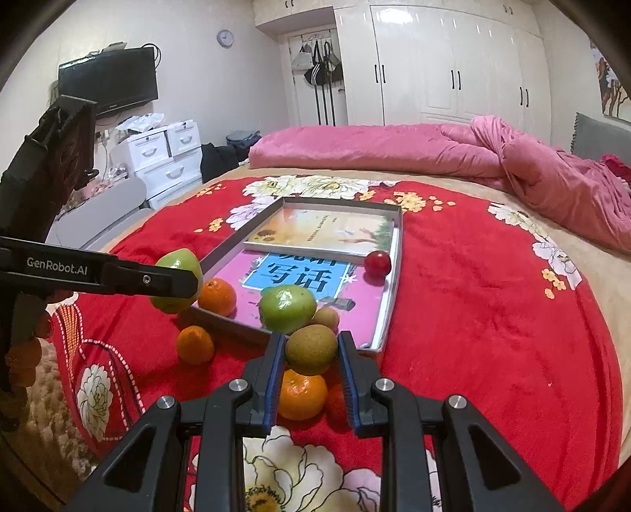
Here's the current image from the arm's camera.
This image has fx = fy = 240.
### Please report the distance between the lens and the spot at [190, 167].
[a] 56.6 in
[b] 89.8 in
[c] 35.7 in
a

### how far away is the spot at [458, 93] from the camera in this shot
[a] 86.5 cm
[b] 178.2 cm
b

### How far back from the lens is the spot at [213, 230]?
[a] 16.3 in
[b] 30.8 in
a

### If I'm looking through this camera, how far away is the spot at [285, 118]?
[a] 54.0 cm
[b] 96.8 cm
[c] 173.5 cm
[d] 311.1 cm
d

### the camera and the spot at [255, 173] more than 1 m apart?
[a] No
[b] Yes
a

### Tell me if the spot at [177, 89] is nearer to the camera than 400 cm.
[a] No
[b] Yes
b

